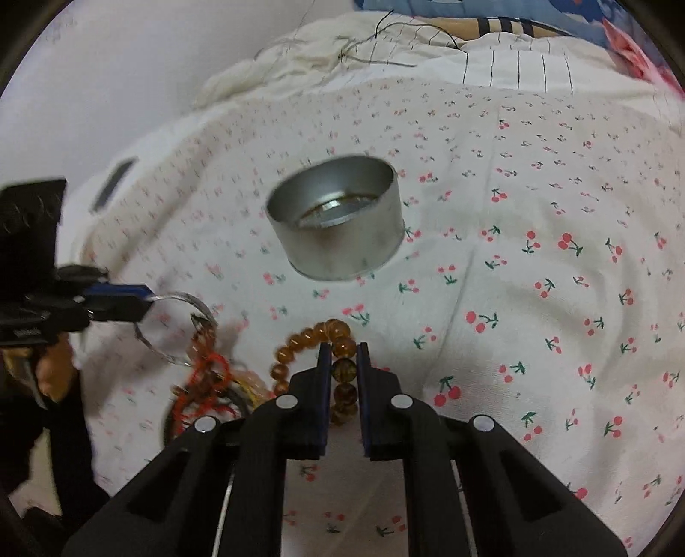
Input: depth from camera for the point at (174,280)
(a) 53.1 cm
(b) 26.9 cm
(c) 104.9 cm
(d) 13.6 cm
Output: b
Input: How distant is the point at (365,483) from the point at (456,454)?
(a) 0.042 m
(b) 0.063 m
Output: b
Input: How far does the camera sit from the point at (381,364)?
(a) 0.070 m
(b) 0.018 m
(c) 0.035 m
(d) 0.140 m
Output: d
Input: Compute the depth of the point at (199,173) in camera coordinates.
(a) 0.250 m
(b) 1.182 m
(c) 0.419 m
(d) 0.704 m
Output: c
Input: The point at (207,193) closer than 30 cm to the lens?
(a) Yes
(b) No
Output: b
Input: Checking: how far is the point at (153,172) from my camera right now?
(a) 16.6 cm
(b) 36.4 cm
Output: b
